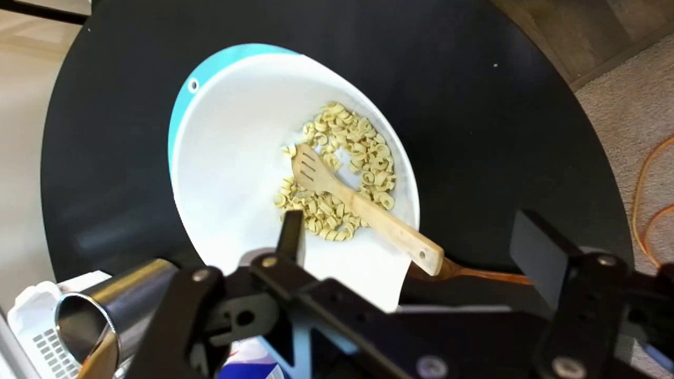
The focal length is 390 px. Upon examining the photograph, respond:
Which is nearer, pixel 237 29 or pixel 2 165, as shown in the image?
pixel 237 29

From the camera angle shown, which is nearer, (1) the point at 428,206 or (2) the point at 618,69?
(1) the point at 428,206

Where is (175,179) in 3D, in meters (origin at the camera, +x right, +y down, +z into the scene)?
(-0.192, -0.012, 0.452)

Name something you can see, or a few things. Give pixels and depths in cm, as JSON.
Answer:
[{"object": "slotted wooden spatula", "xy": [376, 216], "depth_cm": 39.5}, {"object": "big white bowl", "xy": [226, 153], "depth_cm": 48.3}]

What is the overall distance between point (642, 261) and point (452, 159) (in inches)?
41.02

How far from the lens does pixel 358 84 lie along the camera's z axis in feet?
1.695

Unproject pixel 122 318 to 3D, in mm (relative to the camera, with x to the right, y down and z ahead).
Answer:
(-328, 195, 586)

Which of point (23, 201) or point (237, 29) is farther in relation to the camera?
point (23, 201)

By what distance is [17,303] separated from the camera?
0.718 metres

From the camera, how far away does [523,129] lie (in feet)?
1.476

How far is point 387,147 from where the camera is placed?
474 millimetres

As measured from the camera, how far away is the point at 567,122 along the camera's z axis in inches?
16.97

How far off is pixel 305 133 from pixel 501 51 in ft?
0.865

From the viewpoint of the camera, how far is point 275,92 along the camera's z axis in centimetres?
45.4

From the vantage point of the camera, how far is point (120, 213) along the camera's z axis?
0.748 meters

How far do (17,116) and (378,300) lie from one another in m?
1.163

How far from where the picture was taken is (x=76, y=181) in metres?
0.776

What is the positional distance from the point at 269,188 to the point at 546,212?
357mm
